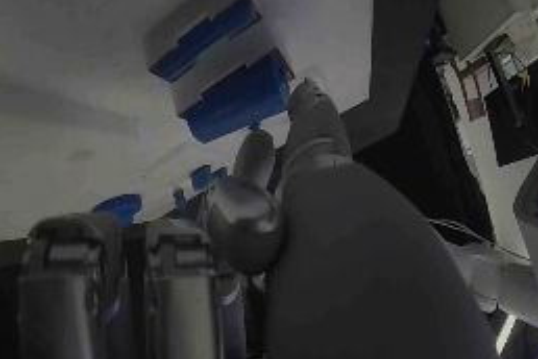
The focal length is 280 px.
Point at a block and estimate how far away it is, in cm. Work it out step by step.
Position in the image: (234, 97)
Endpoints: (189, 126), (289, 76)
Size in the image = √((289 − 189)² + (126 − 76)²) = 112 px
Real size ≈ 6.3 cm
Depth = focal length × real size ÷ size in the image = 280 × 6.3 ÷ 112 = 15.8 cm
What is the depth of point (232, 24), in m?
0.112
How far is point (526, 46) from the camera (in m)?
0.940
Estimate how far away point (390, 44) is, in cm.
24.0
